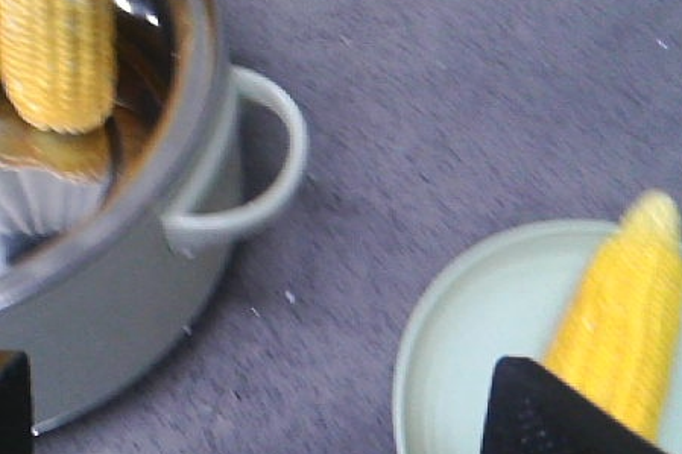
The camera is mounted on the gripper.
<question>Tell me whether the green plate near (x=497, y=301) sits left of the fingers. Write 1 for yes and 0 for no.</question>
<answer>0</answer>
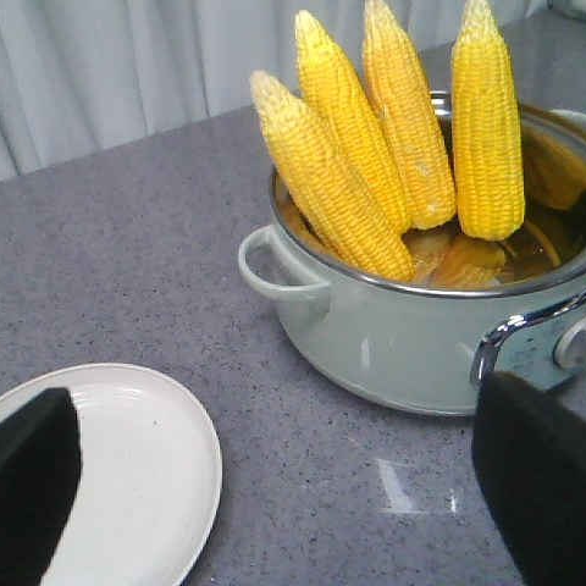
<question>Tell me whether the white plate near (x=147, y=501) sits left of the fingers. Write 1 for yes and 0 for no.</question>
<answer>1</answer>
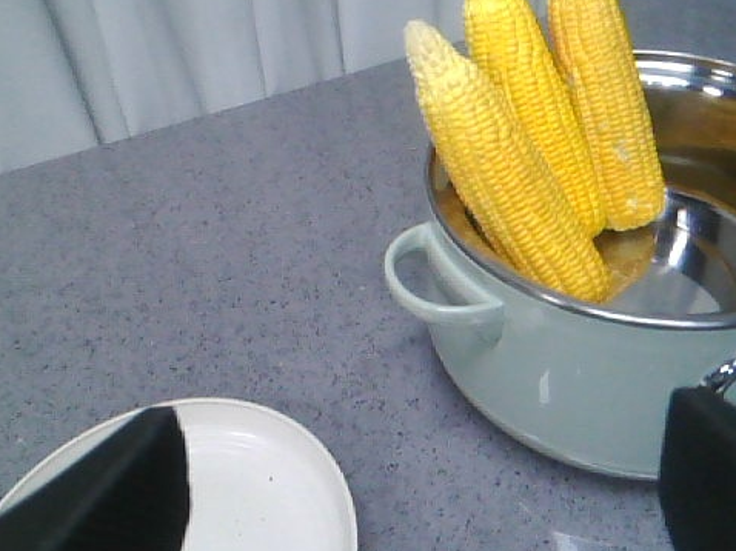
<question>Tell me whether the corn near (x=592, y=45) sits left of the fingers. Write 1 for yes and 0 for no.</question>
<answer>0</answer>
